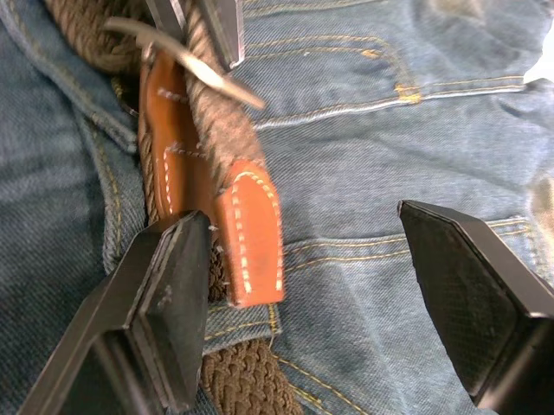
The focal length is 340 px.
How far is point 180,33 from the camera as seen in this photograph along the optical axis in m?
0.09

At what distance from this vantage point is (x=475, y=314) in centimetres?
6.8

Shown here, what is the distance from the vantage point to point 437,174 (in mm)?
174

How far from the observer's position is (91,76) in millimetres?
108

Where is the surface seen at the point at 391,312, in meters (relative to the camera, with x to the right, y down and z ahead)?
(0.046, 0.043, 0.136)

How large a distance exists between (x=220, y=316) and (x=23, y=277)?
0.170 ft

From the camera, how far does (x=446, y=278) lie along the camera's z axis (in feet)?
0.25

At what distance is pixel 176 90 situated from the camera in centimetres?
9.6

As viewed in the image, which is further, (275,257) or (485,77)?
(485,77)

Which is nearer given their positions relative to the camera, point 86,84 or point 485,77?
point 86,84

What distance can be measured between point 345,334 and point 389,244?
0.149ft

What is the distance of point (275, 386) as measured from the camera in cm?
9.7

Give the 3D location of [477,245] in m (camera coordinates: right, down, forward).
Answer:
(0.041, 0.008, 0.069)

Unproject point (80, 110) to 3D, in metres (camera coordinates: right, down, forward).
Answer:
(-0.059, -0.029, 0.102)

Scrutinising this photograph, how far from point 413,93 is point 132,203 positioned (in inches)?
6.14

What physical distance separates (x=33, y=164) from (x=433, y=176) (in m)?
0.17

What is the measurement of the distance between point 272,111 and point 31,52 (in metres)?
0.08

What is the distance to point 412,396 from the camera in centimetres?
12.9

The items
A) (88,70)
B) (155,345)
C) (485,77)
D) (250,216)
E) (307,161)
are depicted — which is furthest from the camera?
(485,77)

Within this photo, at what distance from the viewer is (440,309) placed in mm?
80

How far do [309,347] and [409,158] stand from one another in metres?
0.10

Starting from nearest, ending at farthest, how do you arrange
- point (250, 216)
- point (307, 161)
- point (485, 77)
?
point (250, 216) < point (307, 161) < point (485, 77)

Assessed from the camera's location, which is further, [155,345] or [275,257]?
[275,257]
